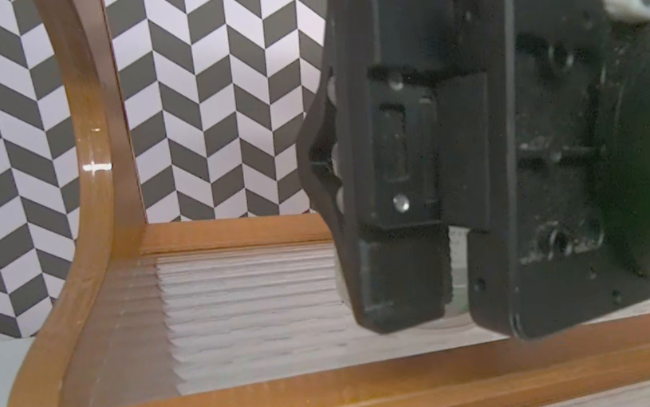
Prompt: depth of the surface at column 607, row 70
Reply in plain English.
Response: The range from the camera to the surface at column 607, row 70 is 10.0 centimetres.

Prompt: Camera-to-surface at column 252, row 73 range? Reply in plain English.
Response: From the viewpoint of this photo, the surface at column 252, row 73 is 47.8 centimetres away.

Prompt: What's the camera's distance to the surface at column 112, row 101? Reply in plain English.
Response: From the viewpoint of this photo, the surface at column 112, row 101 is 25.3 centimetres away.

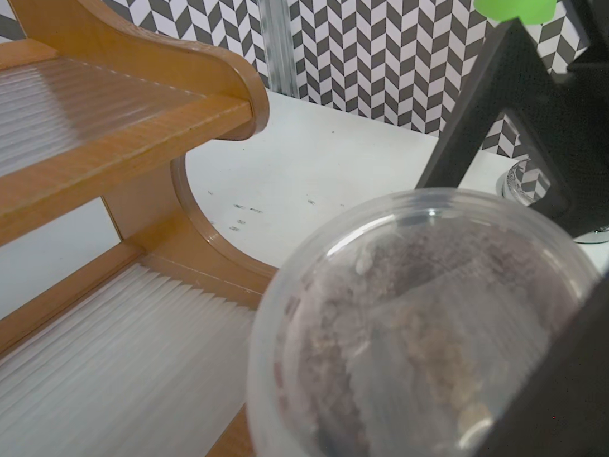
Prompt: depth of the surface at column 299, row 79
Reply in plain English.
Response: The range from the camera to the surface at column 299, row 79 is 64.7 centimetres.

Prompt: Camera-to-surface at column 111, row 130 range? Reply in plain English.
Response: From the viewpoint of this photo, the surface at column 111, row 130 is 18.2 centimetres away.

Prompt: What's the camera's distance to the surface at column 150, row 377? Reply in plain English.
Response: From the viewpoint of this photo, the surface at column 150, row 377 is 27.9 centimetres away.

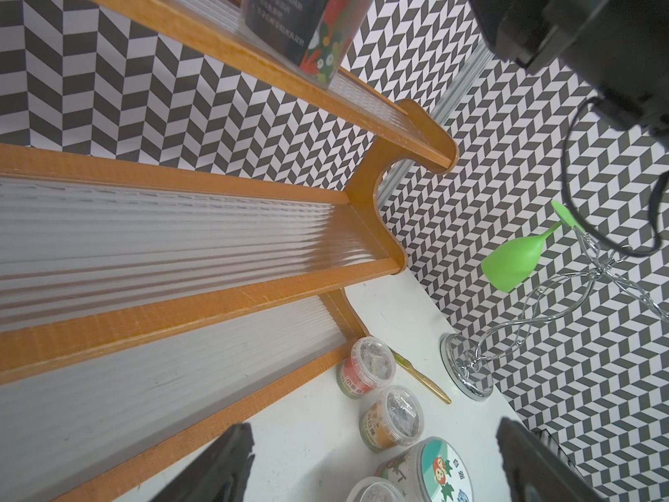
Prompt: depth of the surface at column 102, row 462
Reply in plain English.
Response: The range from the camera to the surface at column 102, row 462 is 23.4 centimetres.

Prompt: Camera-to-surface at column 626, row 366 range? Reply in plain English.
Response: From the viewpoint of this photo, the surface at column 626, row 366 is 48.5 centimetres away.

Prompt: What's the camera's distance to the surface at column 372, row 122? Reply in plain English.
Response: From the viewpoint of this photo, the surface at column 372, row 122 is 20.8 centimetres away.

